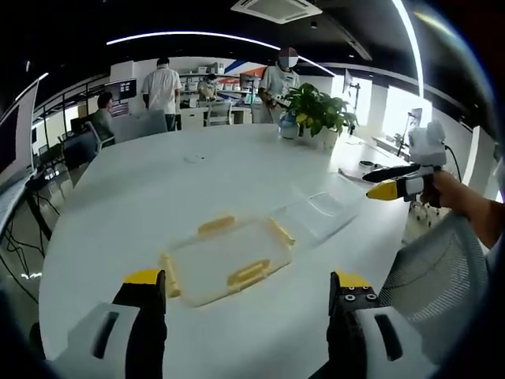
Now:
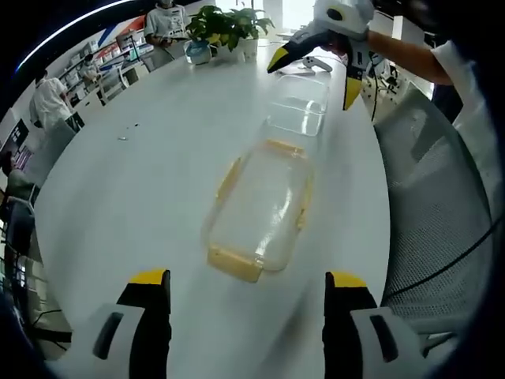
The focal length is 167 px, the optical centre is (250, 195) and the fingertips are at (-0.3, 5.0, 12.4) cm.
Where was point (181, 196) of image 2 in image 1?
[183, 218]
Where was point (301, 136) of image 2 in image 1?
[307, 232]
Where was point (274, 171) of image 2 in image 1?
[255, 243]
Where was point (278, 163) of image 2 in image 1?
[263, 240]
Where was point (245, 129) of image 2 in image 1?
[265, 204]
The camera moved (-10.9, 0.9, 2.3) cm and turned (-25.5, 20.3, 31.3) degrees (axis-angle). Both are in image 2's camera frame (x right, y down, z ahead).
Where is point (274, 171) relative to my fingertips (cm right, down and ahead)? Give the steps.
Same point in image 1: (255, 243)
Lens distortion: small
Corrected for the turn = (255, 243) rotated by (25.5, -20.3, -31.3) degrees = (201, 177)
Parallax in x = 201 - 274 = -73 px
Pixels from centre = 201 - 250 = -49 px
Depth = (focal length × move right - pixels from centre × move ahead) / parallax = (167 × (-10.9) - (-49) × 2.3) / (-73) = (-1820.3 - (-112.7)) / (-73) = -1707.6 / (-73) = 23.4 cm
Right of the camera = (x - centre x) × depth / focal length = (274 - 250) × 23.4 / 167 = 3.4 cm
Down from the camera = (y - centre y) × depth / focal length = (171 - 195) × 23.4 / 167 = -3.4 cm
Offset = (right, down, depth) - fingertips = (3.4, -3.4, 23.4) - (-0.3, 5.0, 12.4) = (3.7, -8.4, 11.0) cm
Between the fingers? no
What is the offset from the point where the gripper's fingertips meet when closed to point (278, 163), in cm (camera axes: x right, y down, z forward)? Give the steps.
Same point in image 1: (263, 240)
Lens distortion: small
Corrected for the turn = (263, 240) rotated by (25.5, -20.3, -31.3) degrees = (206, 170)
Parallax in x = 206 - 278 = -72 px
Pixels from centre = 206 - 250 = -44 px
Depth = (focal length × move right - pixels from centre × move ahead) / parallax = (167 × (-10.9) - (-44) × 2.3) / (-72) = (-1820.3 - (-101.2)) / (-72) = -1719.1 / (-72) = 23.9 cm
Right of the camera ≈ 4.2 cm
Down from the camera ≈ -4.6 cm
Offset = (right, down, depth) - fingertips = (4.2, -4.6, 23.9) - (-0.3, 5.0, 12.4) = (4.5, -9.6, 11.5) cm
Between the fingers? no
